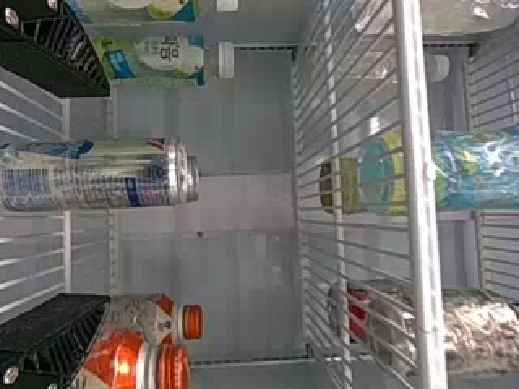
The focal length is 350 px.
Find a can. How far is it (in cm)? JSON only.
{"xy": [120, 174], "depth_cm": 24.5}
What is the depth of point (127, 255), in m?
0.532
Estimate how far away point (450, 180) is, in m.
0.253
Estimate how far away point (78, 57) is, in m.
0.148
